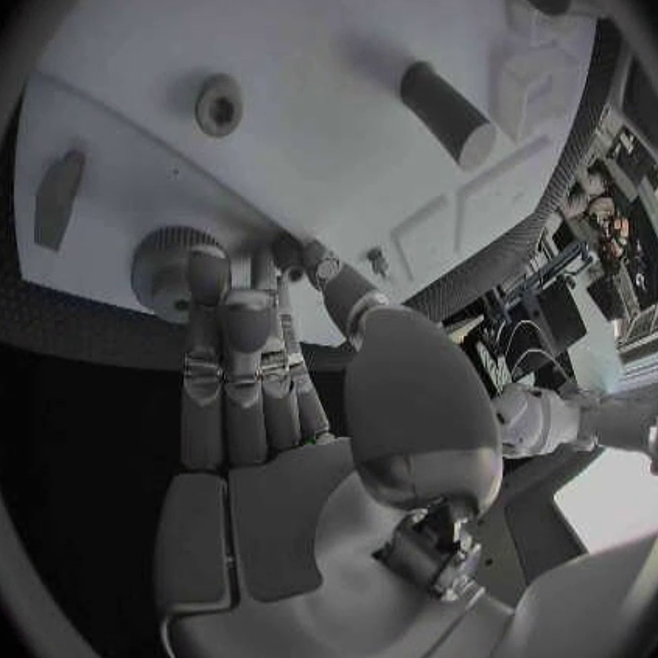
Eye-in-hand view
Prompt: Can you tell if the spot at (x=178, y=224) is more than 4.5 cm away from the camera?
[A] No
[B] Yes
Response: [B] Yes

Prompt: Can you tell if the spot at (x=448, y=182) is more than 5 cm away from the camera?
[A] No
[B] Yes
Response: [B] Yes

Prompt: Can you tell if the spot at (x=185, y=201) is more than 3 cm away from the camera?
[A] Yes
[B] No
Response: [A] Yes

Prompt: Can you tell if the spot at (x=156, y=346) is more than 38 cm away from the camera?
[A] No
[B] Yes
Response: [A] No

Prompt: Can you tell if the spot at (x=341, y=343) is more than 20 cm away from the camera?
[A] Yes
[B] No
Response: [A] Yes

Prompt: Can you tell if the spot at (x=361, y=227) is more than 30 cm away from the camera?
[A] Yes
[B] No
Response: [B] No

